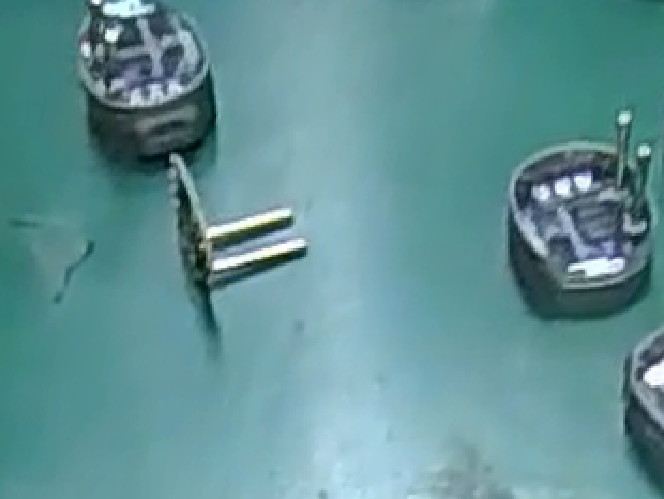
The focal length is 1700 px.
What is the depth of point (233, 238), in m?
0.303
